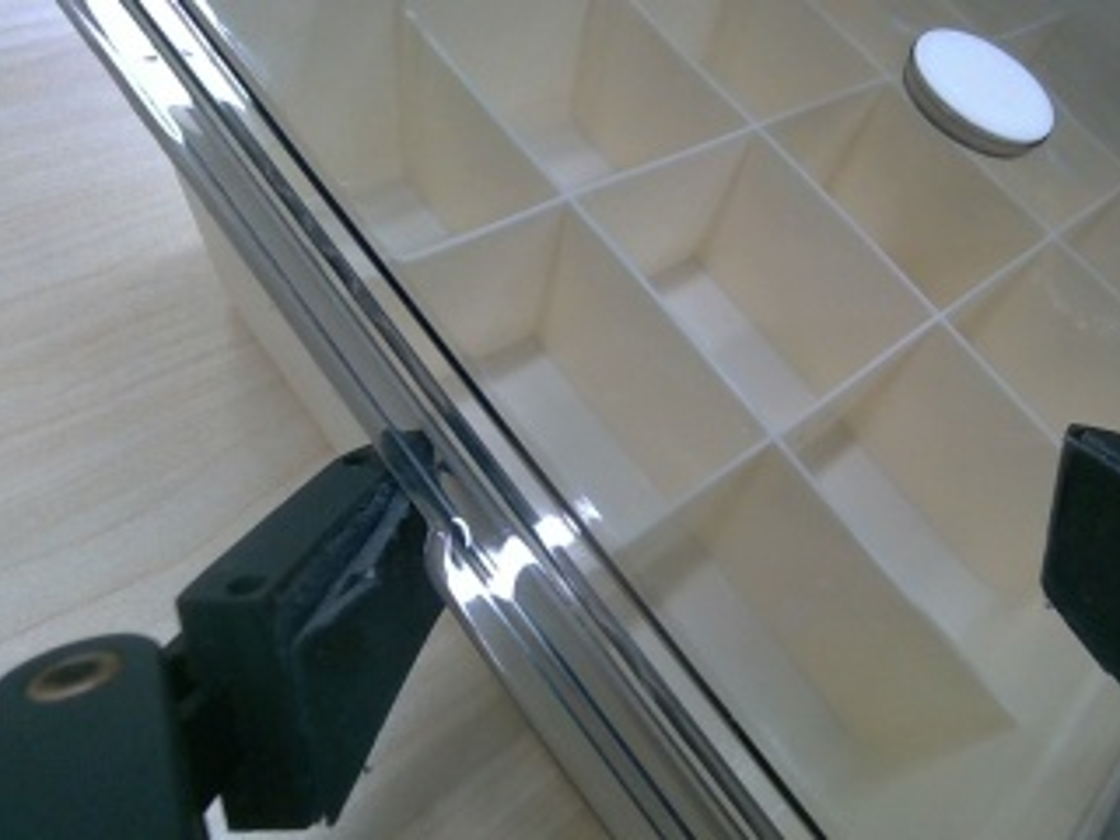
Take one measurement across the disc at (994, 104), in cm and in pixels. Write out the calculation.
True size ~ 3.3 cm
Endpoints: (912, 50), (1043, 137)
Size in pixels = sqrt((1043 - 912)**2 + (137 - 50)**2) = 157 px
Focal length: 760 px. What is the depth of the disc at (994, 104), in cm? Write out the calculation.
Distance = focal length * true size / size in pixels = 760 * 3.3 / 157 = 16.0 cm
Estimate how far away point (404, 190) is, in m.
0.19
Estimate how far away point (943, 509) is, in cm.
19.0
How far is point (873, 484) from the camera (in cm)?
19.9
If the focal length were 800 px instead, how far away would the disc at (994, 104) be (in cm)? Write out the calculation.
Distance = focal length * true size / size in pixels = 800 * 3.3 / 157 = 16.8 cm
